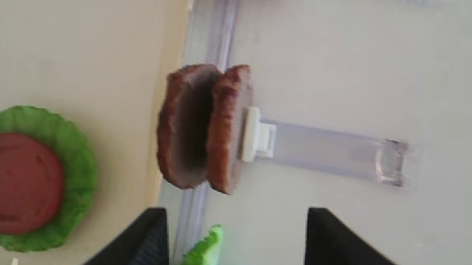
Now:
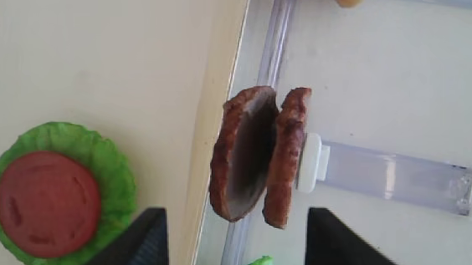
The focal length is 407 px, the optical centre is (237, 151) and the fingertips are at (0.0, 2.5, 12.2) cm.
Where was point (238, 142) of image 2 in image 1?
[182, 111]
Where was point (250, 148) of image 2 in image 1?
[196, 119]
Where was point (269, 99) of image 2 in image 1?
[213, 76]
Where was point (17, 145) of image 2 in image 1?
out of view
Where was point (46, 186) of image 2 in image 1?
[12, 166]
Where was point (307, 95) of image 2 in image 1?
[244, 70]
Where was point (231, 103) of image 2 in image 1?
[173, 74]
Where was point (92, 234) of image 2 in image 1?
[56, 211]
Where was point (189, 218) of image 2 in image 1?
[150, 196]
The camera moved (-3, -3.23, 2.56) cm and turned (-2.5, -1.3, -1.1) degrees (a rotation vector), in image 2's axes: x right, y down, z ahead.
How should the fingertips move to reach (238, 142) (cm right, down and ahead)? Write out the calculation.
Same point in image 1: (182, 111)
Lens distortion: small
With the camera's turn undone = (182, 111) rotated by (2.5, 1.3, 1.1) degrees = (192, 92)
Parallax in y = 92 − 142 = -50 px
Pixels from centre = 92 − 151 = -59 px
Depth = (focal length × move down − pixels from centre × move ahead) ÷ parallax = (407 × (-3.23) − (-59) × 2.56) ÷ (-50) = (-1314.61 − (-151.04)) ÷ (-50) = -1163.57 ÷ (-50) = 23.3 cm
Right of the camera = (x − centre x) × depth ÷ focal length = (238 − 237) × 23.3 ÷ 407 = 0.1 cm
Down from the camera = (y − centre y) × depth ÷ focal length = (142 − 151) × 23.3 ÷ 407 = -0.5 cm
Offset = (right, down, depth) − fingertips = (0.1, -0.5, 23.3) − (0.0, 2.5, 12.2) = (0.1, -3.0, 11.1) cm
Between the fingers? no
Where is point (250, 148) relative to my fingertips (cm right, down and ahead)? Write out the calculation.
Same point in image 1: (196, 119)
Lens distortion: small
With the camera's turn undone = (196, 119) rotated by (2.5, 1.3, 1.1) degrees = (206, 100)
Parallax in y = 100 − 148 = -48 px
Pixels from centre = 100 − 151 = -51 px
Depth = (focal length × move down − pixels from centre × move ahead) ÷ parallax = (407 × (-3.23) − (-51) × 2.56) ÷ (-48) = (-1314.61 − (-130.56)) ÷ (-48) = -1184.05 ÷ (-48) = 24.7 cm
Right of the camera = (x − centre x) × depth ÷ focal length = (250 − 237) × 24.7 ÷ 407 = 0.8 cm
Down from the camera = (y − centre y) × depth ÷ focal length = (148 − 151) × 24.7 ÷ 407 = -0.2 cm
Offset = (right, down, depth) − fingertips = (0.8, -0.2, 24.7) − (0.0, 2.5, 12.2) = (0.8, -2.7, 12.5) cm
Between the fingers? no
